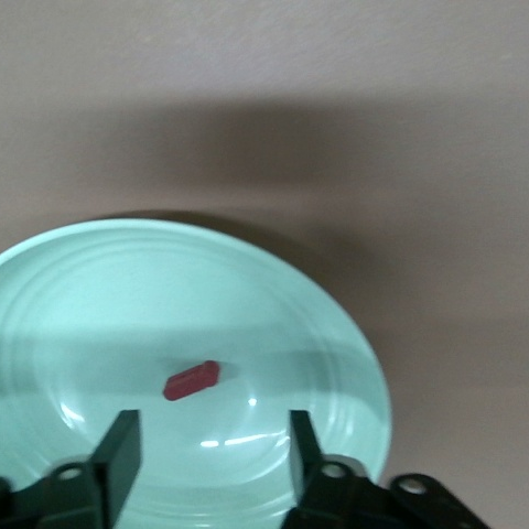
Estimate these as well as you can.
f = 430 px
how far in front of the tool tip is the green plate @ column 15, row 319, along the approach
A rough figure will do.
2 centimetres
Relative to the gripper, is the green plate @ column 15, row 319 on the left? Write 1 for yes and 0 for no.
1
